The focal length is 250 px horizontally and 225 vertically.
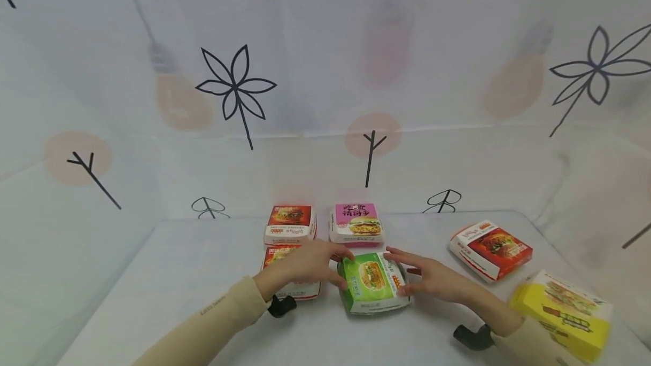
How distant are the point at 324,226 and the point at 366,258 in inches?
7.13

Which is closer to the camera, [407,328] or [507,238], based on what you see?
[407,328]

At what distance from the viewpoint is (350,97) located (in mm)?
462

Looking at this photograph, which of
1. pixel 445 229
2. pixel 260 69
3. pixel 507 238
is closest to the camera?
pixel 260 69

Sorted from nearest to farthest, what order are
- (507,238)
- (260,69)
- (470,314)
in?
(260,69) < (470,314) < (507,238)

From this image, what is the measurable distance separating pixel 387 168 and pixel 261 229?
37.6 centimetres

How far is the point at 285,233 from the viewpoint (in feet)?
1.893

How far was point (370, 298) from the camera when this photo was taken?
0.450m

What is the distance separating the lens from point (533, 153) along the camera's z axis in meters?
0.539

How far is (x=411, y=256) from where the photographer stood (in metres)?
0.487

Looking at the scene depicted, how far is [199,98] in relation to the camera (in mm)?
458

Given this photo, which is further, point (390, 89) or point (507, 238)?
point (507, 238)

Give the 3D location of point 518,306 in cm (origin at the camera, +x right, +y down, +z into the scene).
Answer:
(32.8, 23.3, 43.5)

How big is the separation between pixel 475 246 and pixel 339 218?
29.3 centimetres

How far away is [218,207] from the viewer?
676 millimetres

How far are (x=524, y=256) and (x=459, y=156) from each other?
0.254 m

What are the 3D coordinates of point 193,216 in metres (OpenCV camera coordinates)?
(-0.371, 0.103, 0.697)

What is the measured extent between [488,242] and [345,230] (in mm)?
295

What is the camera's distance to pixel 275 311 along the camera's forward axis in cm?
40.3

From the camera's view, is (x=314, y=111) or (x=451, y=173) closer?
(x=314, y=111)

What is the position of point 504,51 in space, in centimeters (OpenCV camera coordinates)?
(29.7, -24.2, 41.8)

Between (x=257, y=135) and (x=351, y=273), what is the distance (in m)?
0.361

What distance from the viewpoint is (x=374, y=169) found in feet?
1.917
